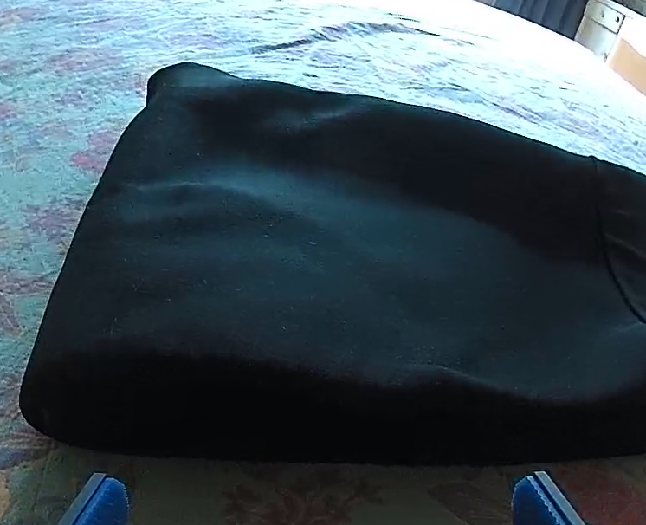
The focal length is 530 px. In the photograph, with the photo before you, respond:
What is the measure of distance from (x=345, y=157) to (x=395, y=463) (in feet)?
0.520

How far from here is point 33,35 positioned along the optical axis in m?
0.483

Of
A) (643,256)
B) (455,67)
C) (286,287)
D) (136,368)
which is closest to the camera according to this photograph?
(136,368)

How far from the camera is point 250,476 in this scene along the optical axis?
170mm

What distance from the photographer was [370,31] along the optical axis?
0.726 metres

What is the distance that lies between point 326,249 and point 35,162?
0.207m

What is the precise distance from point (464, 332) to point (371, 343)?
4.2 cm

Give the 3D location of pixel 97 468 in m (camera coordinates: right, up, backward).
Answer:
(-0.076, -0.067, -0.157)

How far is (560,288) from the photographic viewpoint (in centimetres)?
23.4

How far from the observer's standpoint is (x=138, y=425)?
153 mm

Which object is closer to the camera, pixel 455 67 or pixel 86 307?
pixel 86 307

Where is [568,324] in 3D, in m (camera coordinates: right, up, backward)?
(0.107, -0.024, -0.213)

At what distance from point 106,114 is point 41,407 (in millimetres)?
267

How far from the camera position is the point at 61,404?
145 mm

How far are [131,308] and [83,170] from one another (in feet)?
0.559

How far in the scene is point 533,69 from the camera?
863 mm

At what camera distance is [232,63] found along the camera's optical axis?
0.485 meters

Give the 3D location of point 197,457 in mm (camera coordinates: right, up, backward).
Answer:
(-44, -66, -170)

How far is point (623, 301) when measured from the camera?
0.771 feet

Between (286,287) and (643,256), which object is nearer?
(286,287)

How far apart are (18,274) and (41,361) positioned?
3.70 inches

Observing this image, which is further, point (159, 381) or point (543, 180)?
point (543, 180)

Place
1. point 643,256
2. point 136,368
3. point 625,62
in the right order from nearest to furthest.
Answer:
point 136,368 < point 643,256 < point 625,62
